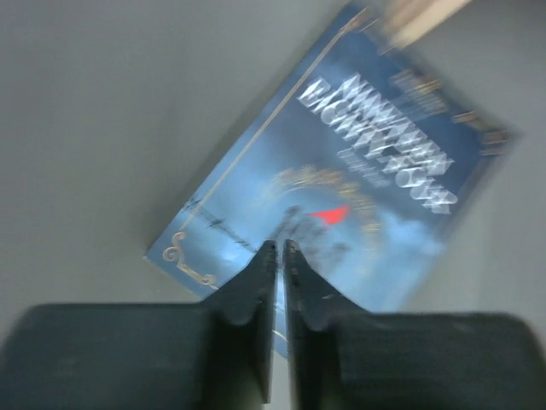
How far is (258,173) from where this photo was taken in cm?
20.4

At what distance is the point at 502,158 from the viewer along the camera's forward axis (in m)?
0.27

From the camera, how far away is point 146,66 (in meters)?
0.20

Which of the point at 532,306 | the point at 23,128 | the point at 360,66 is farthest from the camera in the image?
the point at 532,306

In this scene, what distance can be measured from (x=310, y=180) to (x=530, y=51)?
0.753ft

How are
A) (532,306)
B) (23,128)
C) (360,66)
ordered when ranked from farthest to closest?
(532,306) → (360,66) → (23,128)

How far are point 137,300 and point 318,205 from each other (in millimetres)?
124

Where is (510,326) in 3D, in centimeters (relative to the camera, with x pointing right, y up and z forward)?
(2.3, -1.2, 3.3)

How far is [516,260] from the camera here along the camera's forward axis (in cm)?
27.0

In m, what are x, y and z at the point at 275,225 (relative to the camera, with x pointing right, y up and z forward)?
(-0.001, -0.012, 0.205)

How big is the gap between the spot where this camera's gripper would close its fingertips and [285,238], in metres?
0.06

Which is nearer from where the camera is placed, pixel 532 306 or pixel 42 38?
pixel 42 38

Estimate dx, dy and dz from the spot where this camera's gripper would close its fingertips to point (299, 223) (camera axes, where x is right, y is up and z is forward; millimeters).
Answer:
(13, 8, 59)

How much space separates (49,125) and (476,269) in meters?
0.31

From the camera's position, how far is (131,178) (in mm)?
199

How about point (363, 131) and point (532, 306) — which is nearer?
point (363, 131)

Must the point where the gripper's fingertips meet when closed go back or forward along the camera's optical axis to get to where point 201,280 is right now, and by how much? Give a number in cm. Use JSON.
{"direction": "forward", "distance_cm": 4.9}

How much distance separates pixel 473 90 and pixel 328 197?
0.16m

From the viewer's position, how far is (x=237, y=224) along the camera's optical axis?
0.20 meters

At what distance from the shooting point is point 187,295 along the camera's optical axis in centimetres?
20.4

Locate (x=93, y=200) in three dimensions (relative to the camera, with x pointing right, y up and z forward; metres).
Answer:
(-0.108, 0.003, 0.194)

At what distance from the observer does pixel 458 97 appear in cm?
23.6

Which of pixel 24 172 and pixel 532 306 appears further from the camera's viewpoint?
pixel 532 306

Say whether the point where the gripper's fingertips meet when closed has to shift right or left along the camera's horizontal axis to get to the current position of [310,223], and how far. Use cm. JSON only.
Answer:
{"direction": "right", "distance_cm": 2.0}

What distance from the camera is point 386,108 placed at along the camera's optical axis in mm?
223

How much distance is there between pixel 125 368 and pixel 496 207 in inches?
11.91

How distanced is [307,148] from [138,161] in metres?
0.10
